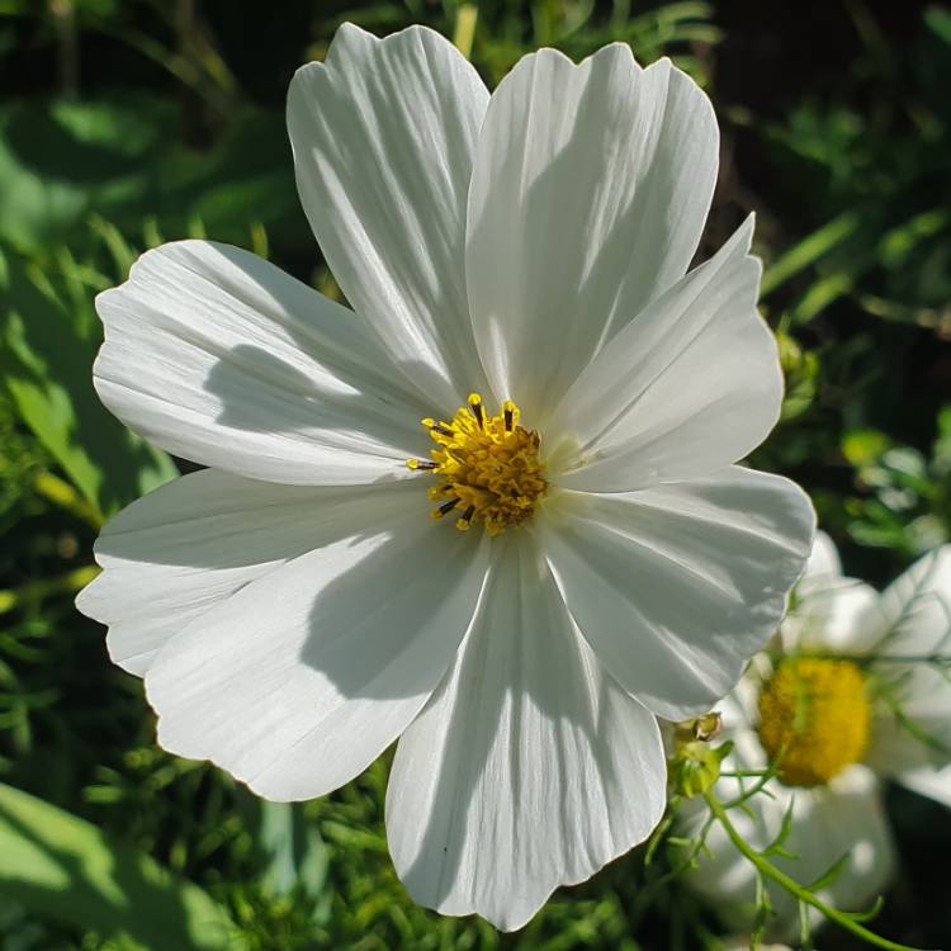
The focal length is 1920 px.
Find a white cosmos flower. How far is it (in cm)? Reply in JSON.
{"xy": [581, 476], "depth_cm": 17.7}
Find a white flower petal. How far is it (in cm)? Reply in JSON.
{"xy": [520, 761], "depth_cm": 17.6}
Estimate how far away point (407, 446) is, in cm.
19.3
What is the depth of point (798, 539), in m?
0.161
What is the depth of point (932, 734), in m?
0.218
